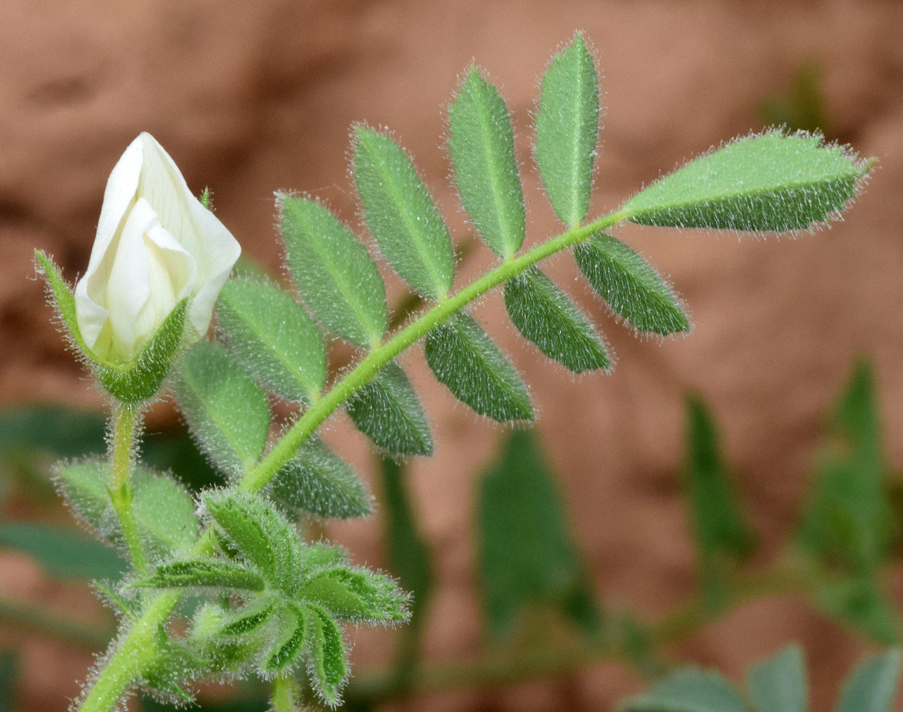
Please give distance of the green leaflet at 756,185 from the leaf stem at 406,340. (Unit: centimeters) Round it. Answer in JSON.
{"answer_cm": 2}
